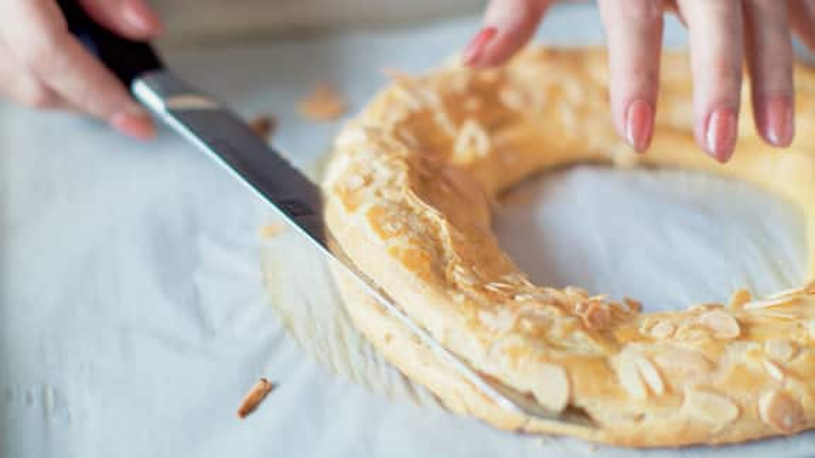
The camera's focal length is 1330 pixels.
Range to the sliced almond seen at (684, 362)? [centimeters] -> 36.2 centimeters
